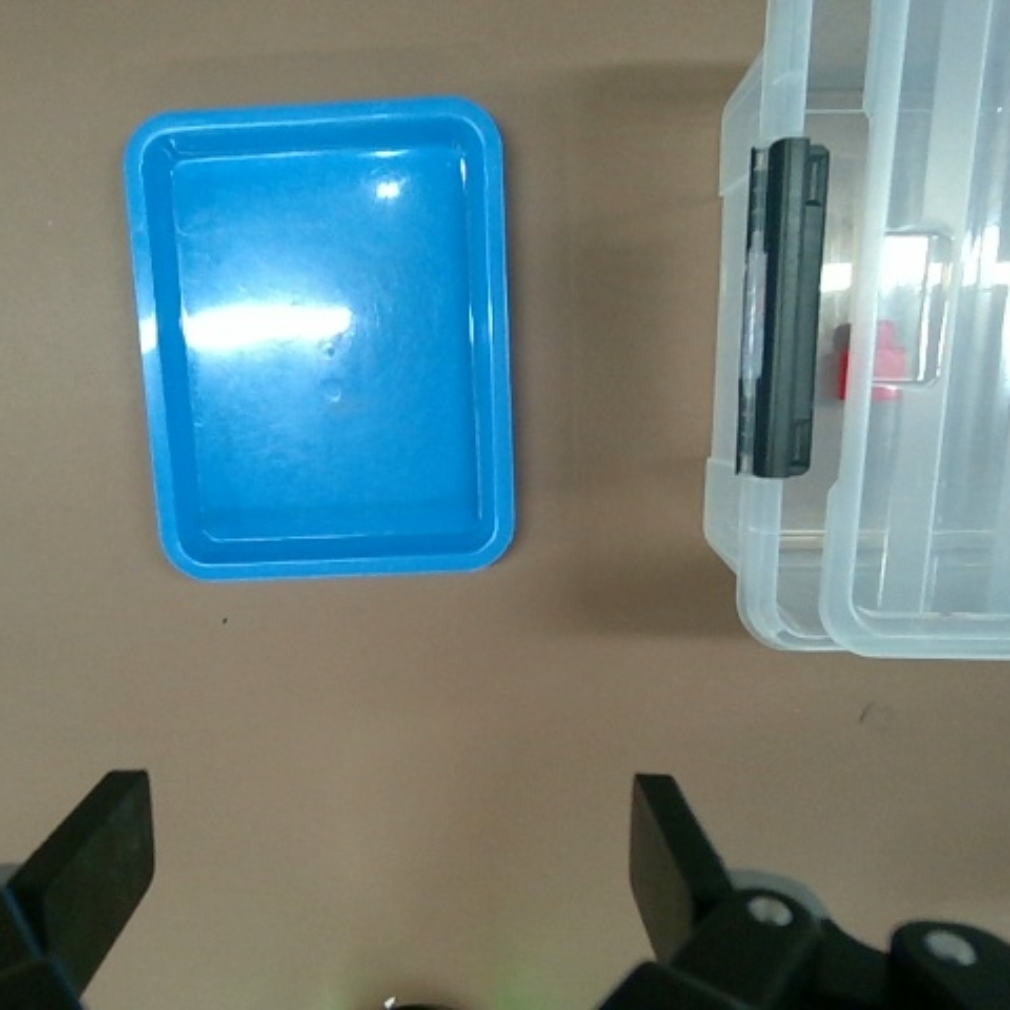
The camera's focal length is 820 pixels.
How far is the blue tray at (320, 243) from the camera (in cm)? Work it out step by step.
True span ≈ 32.9 cm
Edge pixels: (312, 107), (329, 572)
Span in the image = √((329 − 312)² + (572 − 107)²) = 465 px
Depth = focal length × true span ÷ span in the image = 820 × 32.9 ÷ 465 = 58.0 cm
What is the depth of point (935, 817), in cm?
67.5
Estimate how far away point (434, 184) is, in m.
0.59
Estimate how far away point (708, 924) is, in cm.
10.5
